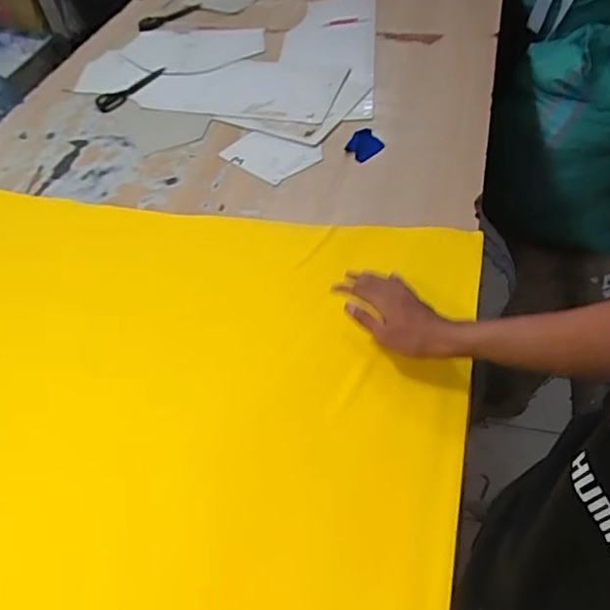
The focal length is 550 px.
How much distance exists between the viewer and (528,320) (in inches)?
23.02

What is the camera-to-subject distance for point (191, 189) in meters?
1.175

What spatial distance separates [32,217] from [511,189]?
1.316 meters

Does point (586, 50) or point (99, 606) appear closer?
point (99, 606)

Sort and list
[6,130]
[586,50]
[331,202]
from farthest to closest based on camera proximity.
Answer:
[586,50] > [6,130] > [331,202]

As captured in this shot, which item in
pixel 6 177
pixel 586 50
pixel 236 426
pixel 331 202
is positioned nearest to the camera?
pixel 236 426

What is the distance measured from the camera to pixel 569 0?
1.669 meters

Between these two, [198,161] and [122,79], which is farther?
[122,79]

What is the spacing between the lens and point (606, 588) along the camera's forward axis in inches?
11.71

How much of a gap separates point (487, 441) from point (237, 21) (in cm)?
145.2

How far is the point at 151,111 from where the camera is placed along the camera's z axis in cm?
141.6

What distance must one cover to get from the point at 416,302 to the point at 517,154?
117.7cm

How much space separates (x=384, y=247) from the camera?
0.848 meters

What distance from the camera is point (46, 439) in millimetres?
815

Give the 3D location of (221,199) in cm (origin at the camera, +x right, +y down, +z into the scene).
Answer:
(-17.1, -21.7, 115.8)

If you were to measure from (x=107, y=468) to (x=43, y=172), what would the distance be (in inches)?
31.29

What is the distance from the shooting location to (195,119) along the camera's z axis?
4.618 feet

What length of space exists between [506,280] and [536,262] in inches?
10.30

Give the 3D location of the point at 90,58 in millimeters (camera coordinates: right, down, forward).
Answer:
(-582, -670, 1550)

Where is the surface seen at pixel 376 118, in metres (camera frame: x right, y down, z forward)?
(0.159, -0.409, 1.215)

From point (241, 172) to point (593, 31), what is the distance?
1210 millimetres

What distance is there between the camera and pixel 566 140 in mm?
1636

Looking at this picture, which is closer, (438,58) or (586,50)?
(438,58)
